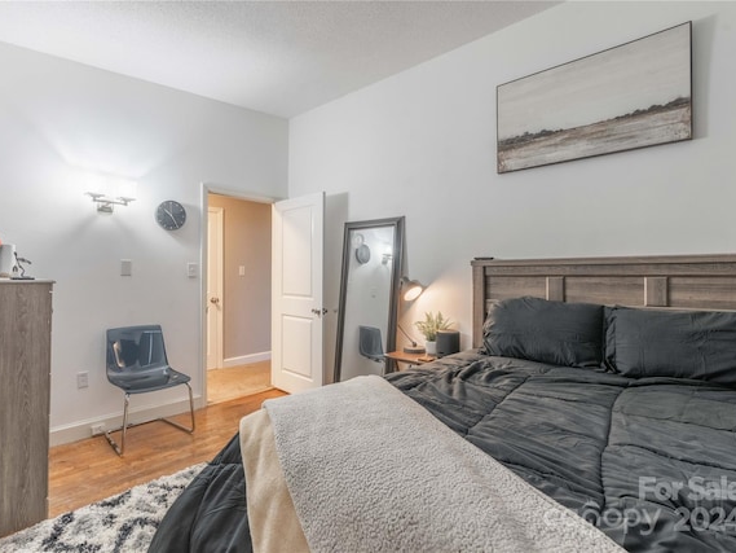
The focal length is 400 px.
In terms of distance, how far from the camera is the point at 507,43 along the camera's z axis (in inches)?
106

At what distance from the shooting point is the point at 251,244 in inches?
211

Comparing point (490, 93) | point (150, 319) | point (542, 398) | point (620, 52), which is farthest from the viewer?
point (150, 319)

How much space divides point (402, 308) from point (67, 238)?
8.43 ft

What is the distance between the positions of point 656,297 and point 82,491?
3234 millimetres

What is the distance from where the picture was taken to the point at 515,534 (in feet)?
2.14

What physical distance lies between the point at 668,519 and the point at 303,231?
3.41 metres

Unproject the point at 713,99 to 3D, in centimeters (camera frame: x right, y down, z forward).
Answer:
(166, -85, 198)

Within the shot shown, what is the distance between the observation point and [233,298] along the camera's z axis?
5.18 meters

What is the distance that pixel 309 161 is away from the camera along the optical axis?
4041 millimetres

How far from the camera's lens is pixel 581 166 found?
2.38 metres

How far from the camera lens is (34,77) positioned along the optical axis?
9.00 ft

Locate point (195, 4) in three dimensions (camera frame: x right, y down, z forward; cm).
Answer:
(-101, -160, 233)

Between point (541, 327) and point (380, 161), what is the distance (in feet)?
6.51

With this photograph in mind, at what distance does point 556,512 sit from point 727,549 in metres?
0.25

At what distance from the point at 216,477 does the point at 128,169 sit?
2.95m

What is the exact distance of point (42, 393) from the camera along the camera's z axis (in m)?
1.90

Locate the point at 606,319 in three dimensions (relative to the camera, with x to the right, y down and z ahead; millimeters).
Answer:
(1190, 214, 2042)

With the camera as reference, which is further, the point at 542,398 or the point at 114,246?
the point at 114,246

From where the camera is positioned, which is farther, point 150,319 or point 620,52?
point 150,319

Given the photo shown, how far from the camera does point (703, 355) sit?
1621mm

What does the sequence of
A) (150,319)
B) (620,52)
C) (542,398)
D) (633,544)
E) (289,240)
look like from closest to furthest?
(633,544) < (542,398) < (620,52) < (150,319) < (289,240)
